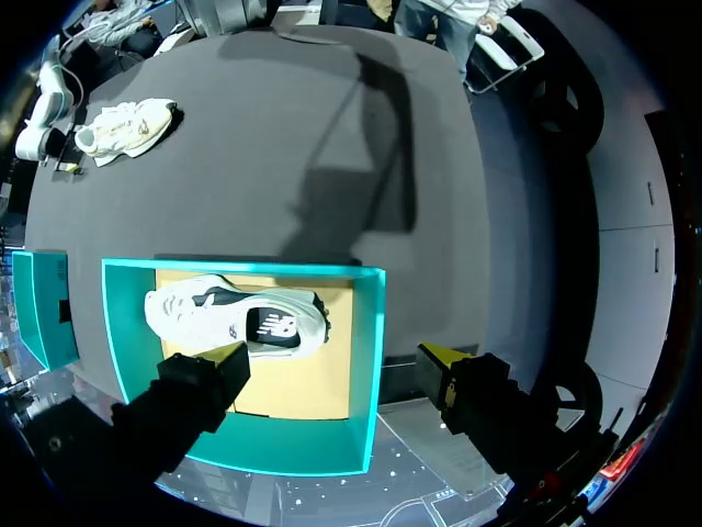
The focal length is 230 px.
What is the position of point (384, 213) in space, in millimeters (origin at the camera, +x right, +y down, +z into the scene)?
(71, -80, 377)

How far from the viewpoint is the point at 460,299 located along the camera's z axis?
396 millimetres

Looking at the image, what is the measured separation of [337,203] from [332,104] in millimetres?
202

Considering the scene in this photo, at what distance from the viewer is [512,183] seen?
1258 mm

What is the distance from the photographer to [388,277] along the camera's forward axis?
1.239 feet

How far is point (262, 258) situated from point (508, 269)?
1.507 meters

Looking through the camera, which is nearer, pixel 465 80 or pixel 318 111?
pixel 318 111

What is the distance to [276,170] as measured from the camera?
1.168ft

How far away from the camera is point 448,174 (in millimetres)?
394

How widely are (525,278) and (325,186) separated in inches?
64.10

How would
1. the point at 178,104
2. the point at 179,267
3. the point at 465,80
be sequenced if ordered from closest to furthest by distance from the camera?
1. the point at 179,267
2. the point at 178,104
3. the point at 465,80

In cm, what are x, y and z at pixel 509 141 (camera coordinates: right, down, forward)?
(130.7, -93.7, 127.0)

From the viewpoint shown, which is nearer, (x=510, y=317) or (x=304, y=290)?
(x=304, y=290)

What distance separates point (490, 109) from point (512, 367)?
200.9 centimetres

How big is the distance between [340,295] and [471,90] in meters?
1.907

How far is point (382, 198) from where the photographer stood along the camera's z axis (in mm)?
377

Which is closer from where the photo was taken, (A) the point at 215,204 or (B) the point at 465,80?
(A) the point at 215,204

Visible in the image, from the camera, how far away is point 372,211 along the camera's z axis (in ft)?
1.229

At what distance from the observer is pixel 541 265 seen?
128.8 centimetres

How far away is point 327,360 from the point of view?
360 millimetres

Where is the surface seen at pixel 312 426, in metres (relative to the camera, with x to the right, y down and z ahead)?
(-0.051, 0.289, 0.331)

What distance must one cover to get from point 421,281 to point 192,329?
0.366 m

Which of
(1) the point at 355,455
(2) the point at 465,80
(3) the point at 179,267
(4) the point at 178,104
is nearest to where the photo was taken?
(3) the point at 179,267
